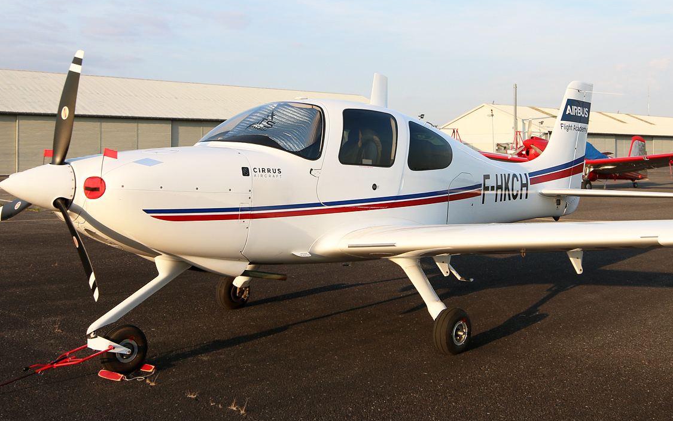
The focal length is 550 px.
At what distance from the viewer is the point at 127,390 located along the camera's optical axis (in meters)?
4.00

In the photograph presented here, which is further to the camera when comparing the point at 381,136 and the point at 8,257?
the point at 8,257

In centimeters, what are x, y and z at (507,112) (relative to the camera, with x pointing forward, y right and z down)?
(6138, 1932, -1105)

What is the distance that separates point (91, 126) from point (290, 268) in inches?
1253

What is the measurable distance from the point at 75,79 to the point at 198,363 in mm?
2403

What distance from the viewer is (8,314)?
227 inches

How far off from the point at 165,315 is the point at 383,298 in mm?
2510

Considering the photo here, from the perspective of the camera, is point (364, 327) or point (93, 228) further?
point (364, 327)

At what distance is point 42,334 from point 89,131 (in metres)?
33.7

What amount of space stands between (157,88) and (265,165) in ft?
134

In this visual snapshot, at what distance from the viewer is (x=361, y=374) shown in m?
4.31

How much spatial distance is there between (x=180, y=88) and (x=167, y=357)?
4161cm

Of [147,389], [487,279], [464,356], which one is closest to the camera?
[147,389]

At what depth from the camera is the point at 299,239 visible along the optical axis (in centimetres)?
493

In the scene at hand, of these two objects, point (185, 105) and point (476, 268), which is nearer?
point (476, 268)

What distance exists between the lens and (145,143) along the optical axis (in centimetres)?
3750

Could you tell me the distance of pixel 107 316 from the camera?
4.27 metres

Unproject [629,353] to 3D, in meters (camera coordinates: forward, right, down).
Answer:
(4.81, 2.57, 1.26)

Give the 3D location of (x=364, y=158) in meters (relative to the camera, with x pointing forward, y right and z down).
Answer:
(5.35, 0.27, -0.51)

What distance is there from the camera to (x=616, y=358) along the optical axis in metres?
4.70

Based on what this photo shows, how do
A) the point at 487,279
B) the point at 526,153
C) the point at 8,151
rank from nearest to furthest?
the point at 487,279 < the point at 526,153 < the point at 8,151

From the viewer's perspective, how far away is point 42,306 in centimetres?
608

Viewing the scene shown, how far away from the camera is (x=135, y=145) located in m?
37.1
